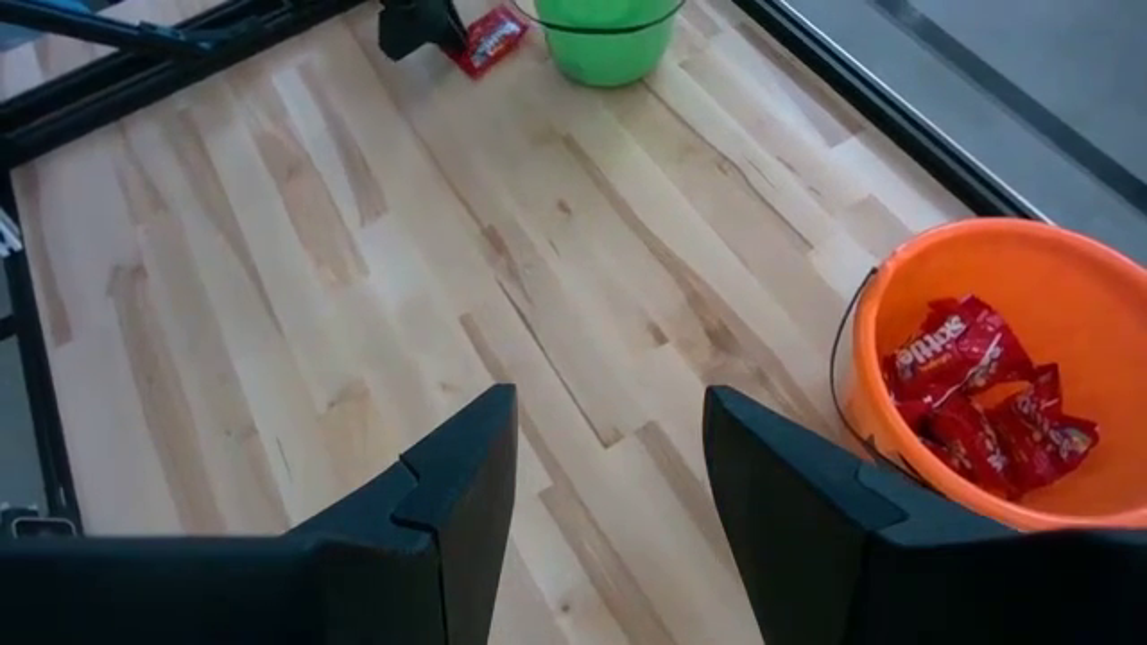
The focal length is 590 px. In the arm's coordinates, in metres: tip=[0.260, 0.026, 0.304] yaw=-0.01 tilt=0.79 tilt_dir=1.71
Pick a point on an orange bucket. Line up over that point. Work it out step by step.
Orange bucket: pixel (1065, 287)
Spot straight below the gripper: (653, 536)
Gap right in the picture ≈ 0.241 m
Gap up in the picture ≈ 0.125 m
Picture right, in the arm's axes = (cos(yaw), sin(yaw)) = (cos(-0.01), sin(-0.01)) = (1.000, -0.010)
Picture up, in the arm's axes = (-sin(yaw), cos(yaw)) = (0.010, 1.000)
Move = gap right × picture right + gap up × picture up = 0.241 × (1.000, -0.010) + 0.125 × (0.010, 1.000) = (0.242, 0.123) m
Goal = tip + move = (0.260, 0.026) + (0.242, 0.123) = (0.502, 0.149) m
Distance to move = √(0.242² + 0.123²) = 0.271 m
Lined up already (within 0.02 m)? 0.271 ≥ 0.02, so no
